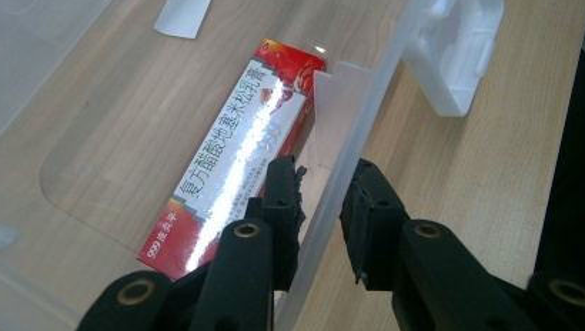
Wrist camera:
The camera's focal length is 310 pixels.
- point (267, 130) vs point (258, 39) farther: point (258, 39)
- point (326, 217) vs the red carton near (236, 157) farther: red carton near (236, 157)
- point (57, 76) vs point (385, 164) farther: point (57, 76)
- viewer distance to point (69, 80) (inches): 8.3
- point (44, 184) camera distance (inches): 7.4
